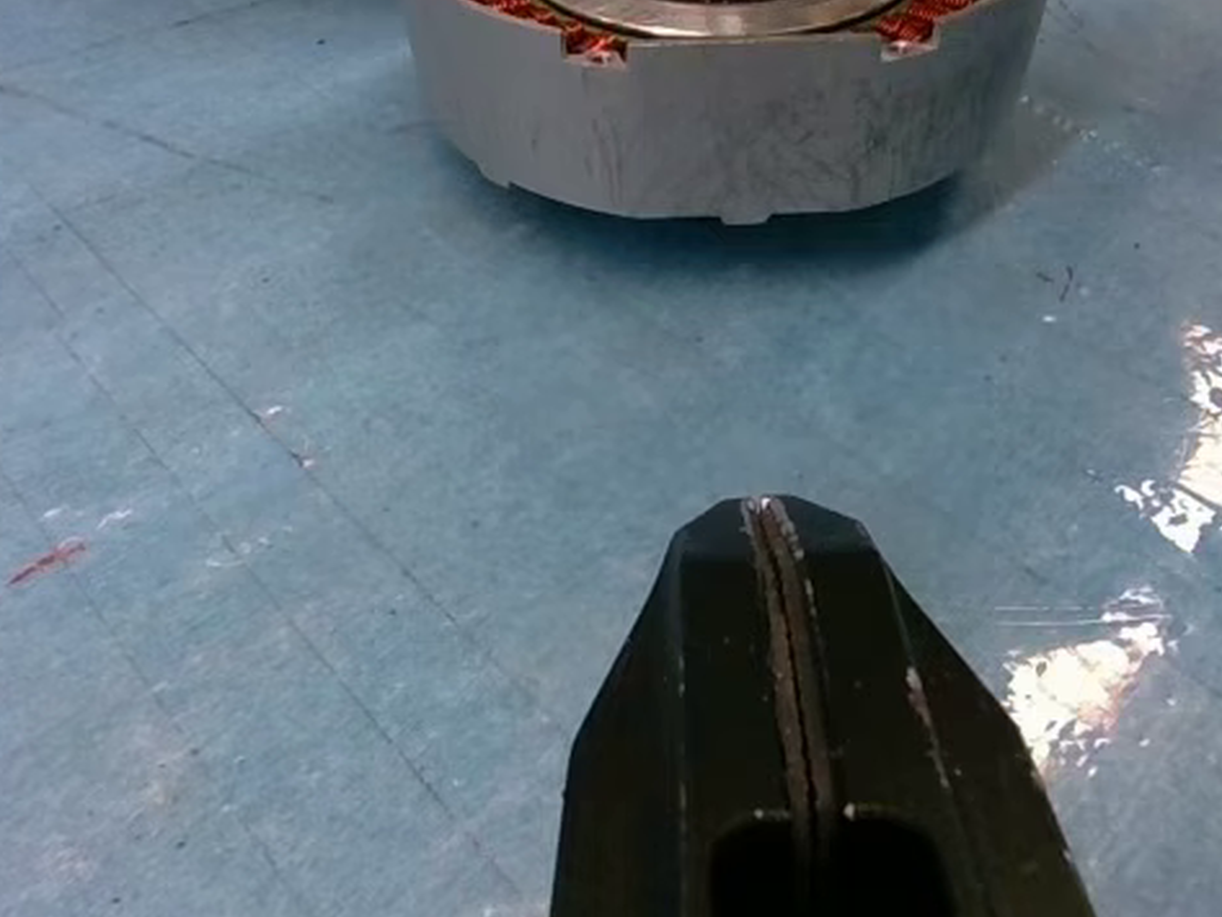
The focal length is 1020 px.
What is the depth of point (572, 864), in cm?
6.4
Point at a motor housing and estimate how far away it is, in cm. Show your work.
Location: (722, 11)
Endpoints: (404, 7), (1045, 7)
Apparent span = 1045 - 404 = 641 px
Physical span ≈ 8.5 cm
Distance from the camera = focal length · physical span / apparent span = 1020 · 8.5 / 641 = 13.5 cm
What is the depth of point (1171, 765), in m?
0.096
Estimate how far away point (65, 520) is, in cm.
11.2
